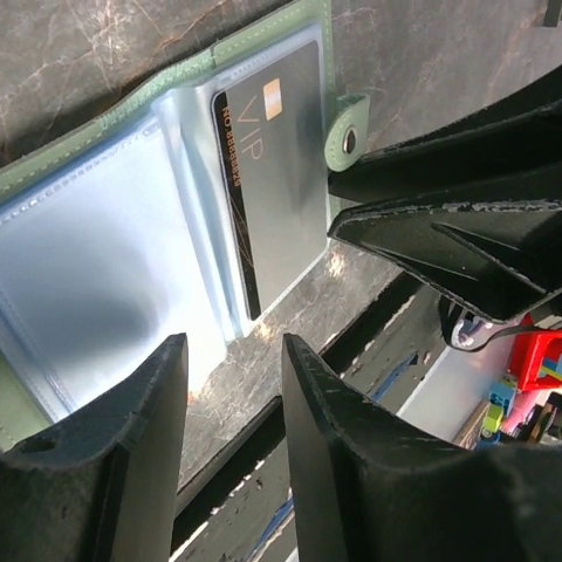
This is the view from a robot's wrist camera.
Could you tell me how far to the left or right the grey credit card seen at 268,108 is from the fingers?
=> 0.4 inches right
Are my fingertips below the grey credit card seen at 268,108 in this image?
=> yes
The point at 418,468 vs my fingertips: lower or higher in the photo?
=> lower
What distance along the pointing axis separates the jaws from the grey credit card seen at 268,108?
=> 2.4 inches
